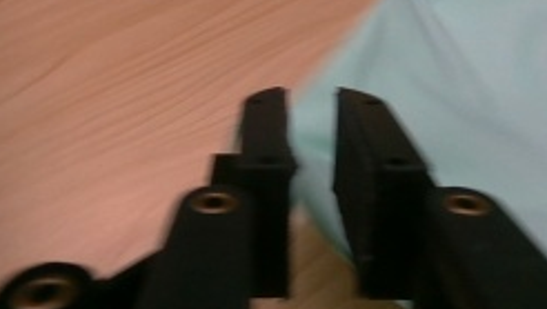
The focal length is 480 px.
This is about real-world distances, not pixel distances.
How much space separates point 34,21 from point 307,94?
148mm

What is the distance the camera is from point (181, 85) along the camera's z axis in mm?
216

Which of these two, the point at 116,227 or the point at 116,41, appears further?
the point at 116,41

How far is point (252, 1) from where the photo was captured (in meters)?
0.241

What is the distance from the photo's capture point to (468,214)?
2.89 inches

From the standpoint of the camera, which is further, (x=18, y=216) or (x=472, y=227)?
(x=18, y=216)

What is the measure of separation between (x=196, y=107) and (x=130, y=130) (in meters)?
0.030

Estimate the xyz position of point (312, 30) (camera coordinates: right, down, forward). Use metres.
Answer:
(0.019, -0.060, 0.229)

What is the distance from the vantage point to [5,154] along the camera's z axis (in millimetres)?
203

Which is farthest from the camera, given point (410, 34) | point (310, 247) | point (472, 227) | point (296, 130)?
point (410, 34)

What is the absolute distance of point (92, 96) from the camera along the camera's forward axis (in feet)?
0.708

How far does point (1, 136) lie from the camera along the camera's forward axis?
0.680ft

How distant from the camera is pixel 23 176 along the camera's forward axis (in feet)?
0.644

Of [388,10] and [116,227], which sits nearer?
[116,227]

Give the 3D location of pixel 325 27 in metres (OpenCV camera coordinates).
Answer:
(0.025, -0.061, 0.230)

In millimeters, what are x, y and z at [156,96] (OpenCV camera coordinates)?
(-52, -26, 214)

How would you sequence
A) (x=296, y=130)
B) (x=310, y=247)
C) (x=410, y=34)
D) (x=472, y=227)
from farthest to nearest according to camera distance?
1. (x=410, y=34)
2. (x=296, y=130)
3. (x=310, y=247)
4. (x=472, y=227)

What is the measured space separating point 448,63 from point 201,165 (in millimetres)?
118

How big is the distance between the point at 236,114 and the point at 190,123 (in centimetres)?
2.0

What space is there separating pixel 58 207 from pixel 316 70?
0.122 meters

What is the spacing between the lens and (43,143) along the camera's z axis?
20.4 cm

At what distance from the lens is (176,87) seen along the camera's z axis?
216mm

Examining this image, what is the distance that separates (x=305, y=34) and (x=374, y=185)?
6.26 inches
